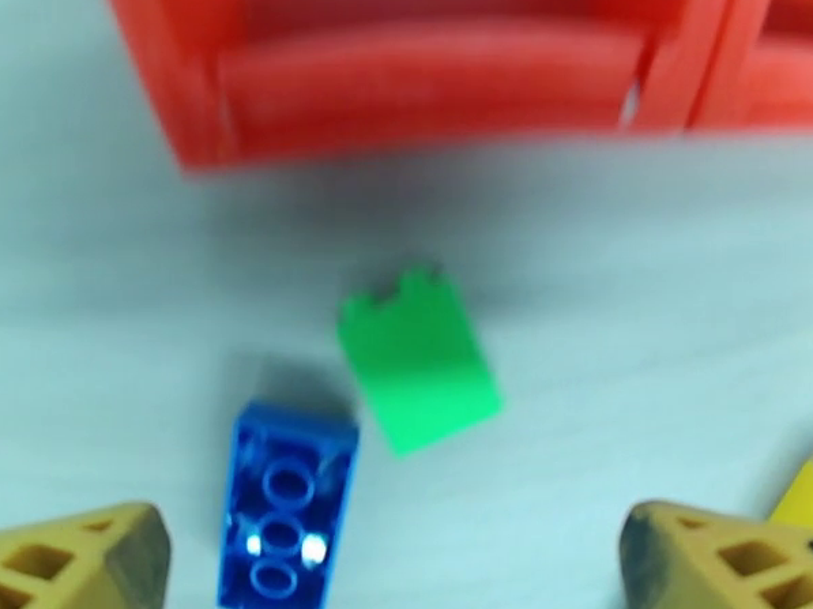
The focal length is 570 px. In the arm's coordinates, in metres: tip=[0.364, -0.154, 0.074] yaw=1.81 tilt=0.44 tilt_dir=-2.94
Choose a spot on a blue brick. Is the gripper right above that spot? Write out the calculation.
Blue brick: pixel (286, 511)
Going straight down, the gripper lands at: (387, 449)
Offset right in the picture ≈ -0.027 m
Offset up in the picture ≈ -0.017 m
Picture right, in the arm's axes = (cos(yaw), sin(yaw)) = (cos(1.81), sin(1.81)) = (-0.237, 0.972)
Picture up, in the arm's axes = (-sin(yaw), cos(yaw)) = (-0.972, -0.237)
Move = offset right * picture right + offset up * picture up = -0.027 * (-0.237, 0.972) + (-0.017) * (-0.972, -0.237) = (0.023, -0.022) m
Goal = tip + move = (0.364, -0.154) + (0.023, -0.022) = (0.387, -0.176) m
Distance to move = sqrt(0.023^2 + (-0.022)^2) = 0.032 m
Lined up (within 0.02 m)? 0.032 >= 0.02, so no
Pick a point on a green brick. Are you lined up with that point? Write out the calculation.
Green brick: pixel (417, 360)
Going straight down, the gripper lands at: (387, 449)
Offset right in the picture ≈ 0.007 m
Offset up in the picture ≈ 0.024 m
Picture right, in the arm's axes = (cos(yaw), sin(yaw)) = (cos(1.81), sin(1.81)) = (-0.237, 0.972)
Picture up, in the arm's axes = (-sin(yaw), cos(yaw)) = (-0.972, -0.237)
Move = offset right * picture right + offset up * picture up = 0.007 * (-0.237, 0.972) + 0.024 * (-0.972, -0.237) = (-0.025, 0.001) m
Goal = tip + move = (0.364, -0.154) + (-0.025, 0.001) = (0.339, -0.153) m
Distance to move = sqrt((-0.025)^2 + 0.001^2) = 0.025 m
Lined up (within 0.02 m)? 0.025 >= 0.02, so no
